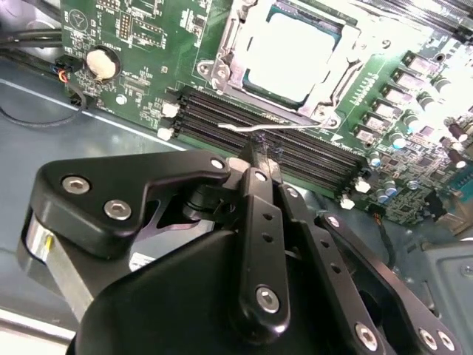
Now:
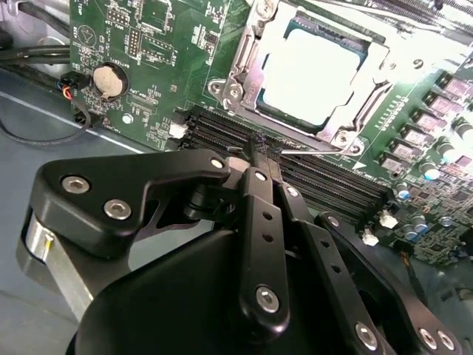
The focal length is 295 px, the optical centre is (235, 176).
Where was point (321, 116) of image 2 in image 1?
[301, 93]
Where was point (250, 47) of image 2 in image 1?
[235, 30]
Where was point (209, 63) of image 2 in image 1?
[197, 46]
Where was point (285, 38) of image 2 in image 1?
[267, 22]
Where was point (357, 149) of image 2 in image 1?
[334, 122]
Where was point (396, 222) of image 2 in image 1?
[369, 187]
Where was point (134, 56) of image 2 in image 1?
[126, 39]
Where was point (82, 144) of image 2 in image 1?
[79, 125]
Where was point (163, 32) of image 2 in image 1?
[153, 16]
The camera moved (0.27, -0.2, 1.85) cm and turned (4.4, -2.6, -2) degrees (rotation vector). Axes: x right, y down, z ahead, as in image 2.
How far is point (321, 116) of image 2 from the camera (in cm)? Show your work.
Same point in image 1: (301, 93)
Lens distortion: small
With the camera's turn undone = (301, 93) rotated by (-4.4, 2.6, 2) degrees = (316, 119)
Disparity in x = 316 - 321 = -5 px, too small to triangulate
Depth ~ 16.7 cm
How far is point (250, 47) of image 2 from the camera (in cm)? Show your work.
Same point in image 1: (235, 30)
Lens distortion: small
With the camera's turn undone = (235, 30) rotated by (-4.4, 2.6, 2) degrees = (253, 57)
Disparity in y = 57 - 47 = 10 px
Pixels from centre = 57 - 176 = -119 px
Depth = (focal length * move down - pixels from centre * move ahead) / disparity = (295 * (-0.2) - (-119) * 1.85) / 10 = (-59 - (-220.15)) / 10 = 161.15 / 10 = 16.1 cm
